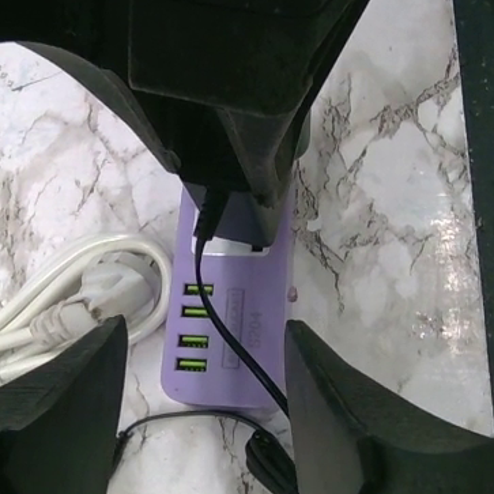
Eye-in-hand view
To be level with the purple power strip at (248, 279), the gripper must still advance 55 mm.
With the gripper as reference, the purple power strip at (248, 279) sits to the right.
